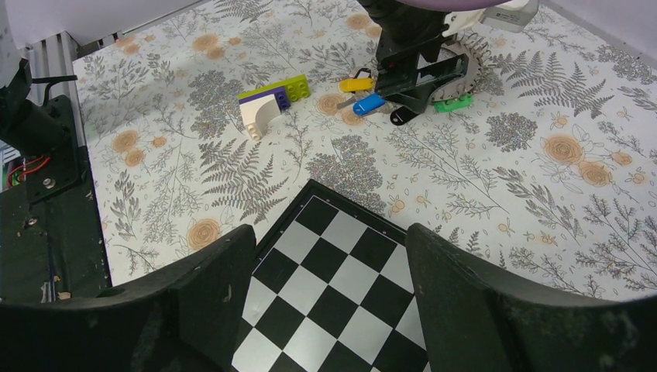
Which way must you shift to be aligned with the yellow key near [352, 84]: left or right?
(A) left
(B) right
(B) right

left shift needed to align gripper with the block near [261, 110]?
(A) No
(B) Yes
(B) Yes

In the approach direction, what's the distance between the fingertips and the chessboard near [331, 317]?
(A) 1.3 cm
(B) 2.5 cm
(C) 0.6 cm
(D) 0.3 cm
(B) 2.5 cm

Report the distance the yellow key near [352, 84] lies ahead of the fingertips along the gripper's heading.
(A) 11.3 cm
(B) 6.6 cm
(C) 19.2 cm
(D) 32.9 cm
(D) 32.9 cm

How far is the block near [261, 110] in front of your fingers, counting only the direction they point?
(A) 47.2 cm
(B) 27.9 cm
(B) 27.9 cm

